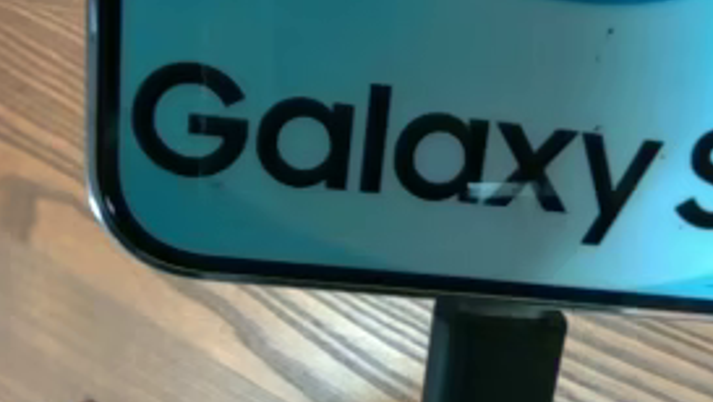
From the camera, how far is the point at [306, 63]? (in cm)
6.7 centimeters

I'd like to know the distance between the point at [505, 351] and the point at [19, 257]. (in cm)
55.2 centimeters

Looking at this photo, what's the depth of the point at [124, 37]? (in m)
0.066 meters

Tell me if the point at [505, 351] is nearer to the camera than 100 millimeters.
yes

